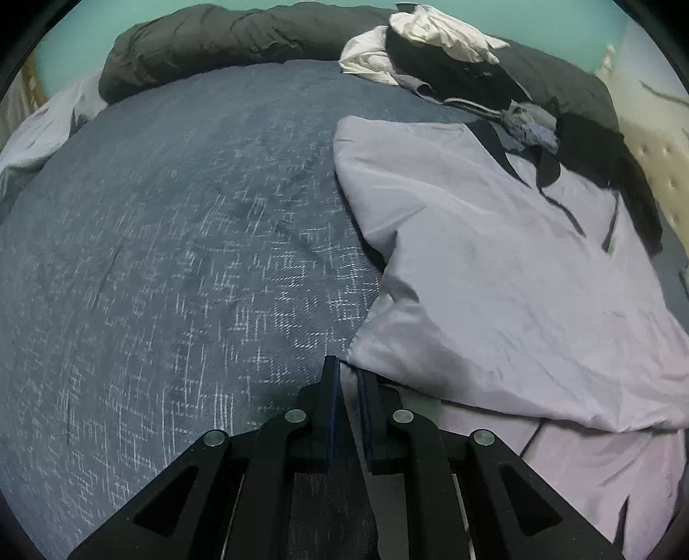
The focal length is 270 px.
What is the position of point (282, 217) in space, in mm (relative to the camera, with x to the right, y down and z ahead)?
(-45, -52, 176)

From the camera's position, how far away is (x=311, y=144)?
0.775ft

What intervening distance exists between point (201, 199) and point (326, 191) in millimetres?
103

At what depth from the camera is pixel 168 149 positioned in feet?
0.762

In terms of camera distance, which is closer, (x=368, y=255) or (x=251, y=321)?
(x=251, y=321)

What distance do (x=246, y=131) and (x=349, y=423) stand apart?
306 millimetres

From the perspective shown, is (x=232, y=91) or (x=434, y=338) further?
(x=232, y=91)

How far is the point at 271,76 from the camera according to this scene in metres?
0.385

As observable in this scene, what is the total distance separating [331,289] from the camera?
0.487ft

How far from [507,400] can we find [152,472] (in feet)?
0.596

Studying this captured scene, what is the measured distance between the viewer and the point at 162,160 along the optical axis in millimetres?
219

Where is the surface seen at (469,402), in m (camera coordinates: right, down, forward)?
(0.059, 0.052, 0.109)

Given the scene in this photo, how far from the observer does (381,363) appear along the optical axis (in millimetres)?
109

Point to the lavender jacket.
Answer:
(495, 275)

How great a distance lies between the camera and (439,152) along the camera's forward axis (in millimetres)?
194

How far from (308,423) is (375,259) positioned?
0.111 meters

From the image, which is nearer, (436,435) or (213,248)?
(436,435)

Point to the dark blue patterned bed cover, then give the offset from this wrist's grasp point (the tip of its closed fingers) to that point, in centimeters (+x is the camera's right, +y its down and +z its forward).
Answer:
[172,258], offset (-11.8, -5.8, 2.0)

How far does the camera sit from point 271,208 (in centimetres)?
18.1
